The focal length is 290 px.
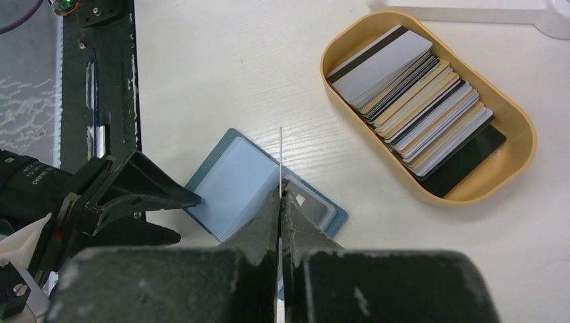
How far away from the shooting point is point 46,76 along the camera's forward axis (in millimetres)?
413

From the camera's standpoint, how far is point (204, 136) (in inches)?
13.23

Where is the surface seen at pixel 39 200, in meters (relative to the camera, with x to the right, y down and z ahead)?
(-0.170, 0.026, 0.201)

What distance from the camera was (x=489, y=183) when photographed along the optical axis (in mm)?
246

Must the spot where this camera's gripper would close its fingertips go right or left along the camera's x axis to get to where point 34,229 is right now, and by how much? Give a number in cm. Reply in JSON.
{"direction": "left", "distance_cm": 15.0}

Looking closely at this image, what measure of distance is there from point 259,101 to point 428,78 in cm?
17.2

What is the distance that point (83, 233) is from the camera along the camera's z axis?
20.2 cm

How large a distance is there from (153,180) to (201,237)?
3.26 inches

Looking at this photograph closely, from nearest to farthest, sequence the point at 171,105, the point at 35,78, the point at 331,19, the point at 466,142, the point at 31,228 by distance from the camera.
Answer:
the point at 31,228, the point at 466,142, the point at 331,19, the point at 171,105, the point at 35,78

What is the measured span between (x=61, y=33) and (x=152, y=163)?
1.044 feet

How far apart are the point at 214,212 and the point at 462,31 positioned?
316 millimetres

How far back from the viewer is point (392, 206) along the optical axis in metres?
0.27

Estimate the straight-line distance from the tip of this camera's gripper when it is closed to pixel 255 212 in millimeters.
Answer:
149

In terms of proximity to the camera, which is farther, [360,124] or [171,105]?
[171,105]

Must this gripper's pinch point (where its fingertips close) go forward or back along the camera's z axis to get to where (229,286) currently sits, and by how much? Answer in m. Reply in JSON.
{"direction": "back", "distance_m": 0.117}

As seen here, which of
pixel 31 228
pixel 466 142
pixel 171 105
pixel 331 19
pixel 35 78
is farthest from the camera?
pixel 35 78

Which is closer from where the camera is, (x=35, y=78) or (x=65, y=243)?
(x=65, y=243)

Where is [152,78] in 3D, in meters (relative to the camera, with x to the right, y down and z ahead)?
(-0.168, -0.108, 0.373)

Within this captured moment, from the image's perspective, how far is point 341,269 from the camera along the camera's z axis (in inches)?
1.27

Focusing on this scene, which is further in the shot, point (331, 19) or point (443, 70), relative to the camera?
point (331, 19)

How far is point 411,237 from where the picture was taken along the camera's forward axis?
0.26m

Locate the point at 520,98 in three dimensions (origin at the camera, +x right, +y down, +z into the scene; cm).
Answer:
(22.1, -6.0, 26.8)

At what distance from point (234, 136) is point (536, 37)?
314 mm

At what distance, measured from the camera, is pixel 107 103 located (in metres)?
0.38

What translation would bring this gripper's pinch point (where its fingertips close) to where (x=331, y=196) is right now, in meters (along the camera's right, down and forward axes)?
(0.049, 0.016, 0.138)

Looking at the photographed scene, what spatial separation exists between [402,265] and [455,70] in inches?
10.98

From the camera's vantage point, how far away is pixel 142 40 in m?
0.39
